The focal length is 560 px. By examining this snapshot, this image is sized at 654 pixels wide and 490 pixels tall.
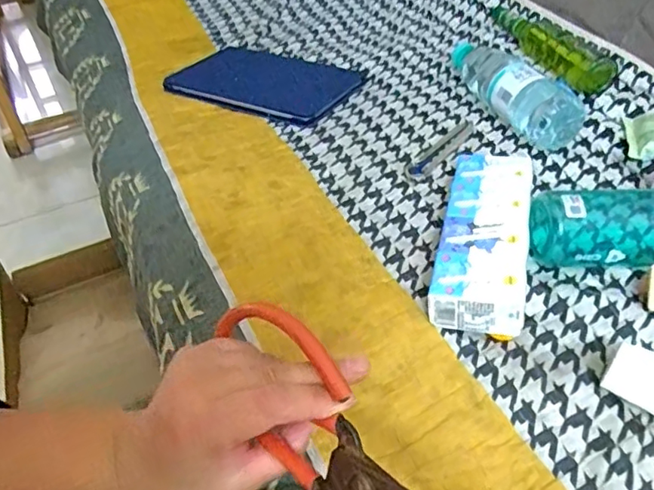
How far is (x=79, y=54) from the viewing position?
954 mm

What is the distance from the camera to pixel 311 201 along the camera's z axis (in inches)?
22.70

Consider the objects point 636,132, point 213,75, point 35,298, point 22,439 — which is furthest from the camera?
point 35,298

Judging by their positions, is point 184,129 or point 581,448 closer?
point 581,448

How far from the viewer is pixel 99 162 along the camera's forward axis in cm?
74.3

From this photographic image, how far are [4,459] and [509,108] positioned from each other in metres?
0.60

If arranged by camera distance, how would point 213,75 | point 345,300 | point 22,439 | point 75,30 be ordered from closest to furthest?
point 22,439 < point 345,300 < point 213,75 < point 75,30

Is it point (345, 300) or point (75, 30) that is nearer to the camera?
point (345, 300)

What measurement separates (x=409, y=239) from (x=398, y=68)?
0.37m

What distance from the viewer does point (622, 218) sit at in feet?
1.83

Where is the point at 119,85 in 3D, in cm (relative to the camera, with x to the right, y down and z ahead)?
(-31.1, -23.9, 82.0)

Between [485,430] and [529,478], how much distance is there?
40mm

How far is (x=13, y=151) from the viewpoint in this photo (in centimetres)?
137.5

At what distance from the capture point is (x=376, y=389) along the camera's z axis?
429 mm

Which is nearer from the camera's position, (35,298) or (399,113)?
(399,113)

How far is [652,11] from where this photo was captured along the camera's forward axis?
2.316ft

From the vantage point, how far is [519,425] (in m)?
0.42

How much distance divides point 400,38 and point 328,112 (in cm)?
26.8

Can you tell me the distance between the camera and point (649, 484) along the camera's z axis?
0.39 meters

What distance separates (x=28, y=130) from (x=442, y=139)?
1.20 m

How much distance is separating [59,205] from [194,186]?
0.82 metres

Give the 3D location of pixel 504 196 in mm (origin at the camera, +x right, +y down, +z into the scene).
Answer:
(167, -46, 531)

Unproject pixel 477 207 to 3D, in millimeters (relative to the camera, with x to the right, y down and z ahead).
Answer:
(140, -35, 526)
